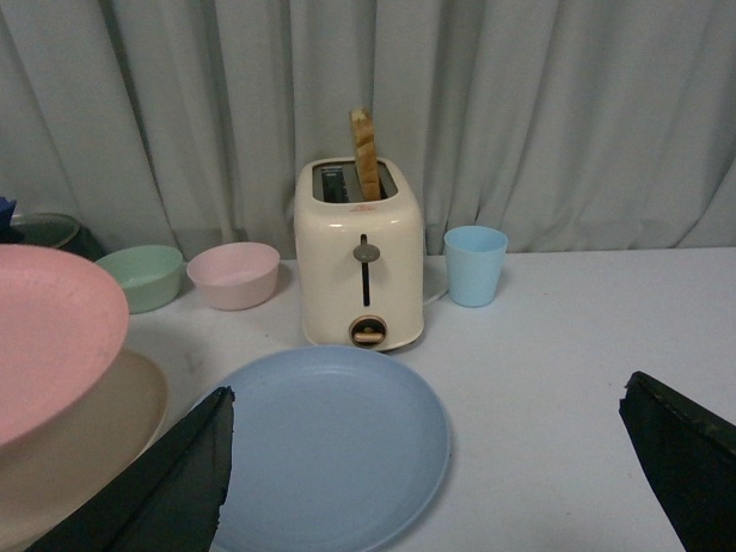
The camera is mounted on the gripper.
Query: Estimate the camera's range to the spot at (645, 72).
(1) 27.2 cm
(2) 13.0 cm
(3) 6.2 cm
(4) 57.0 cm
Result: 4
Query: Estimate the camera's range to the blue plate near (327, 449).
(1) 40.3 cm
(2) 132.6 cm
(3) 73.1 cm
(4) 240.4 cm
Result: 1
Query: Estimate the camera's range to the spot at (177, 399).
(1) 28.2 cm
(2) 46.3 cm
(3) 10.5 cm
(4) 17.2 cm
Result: 2
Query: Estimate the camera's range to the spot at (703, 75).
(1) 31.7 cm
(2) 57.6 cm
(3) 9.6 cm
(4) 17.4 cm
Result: 2
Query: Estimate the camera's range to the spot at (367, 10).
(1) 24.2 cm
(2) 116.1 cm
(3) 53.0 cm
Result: 3
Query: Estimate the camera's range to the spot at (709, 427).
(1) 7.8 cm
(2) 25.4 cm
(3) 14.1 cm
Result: 1
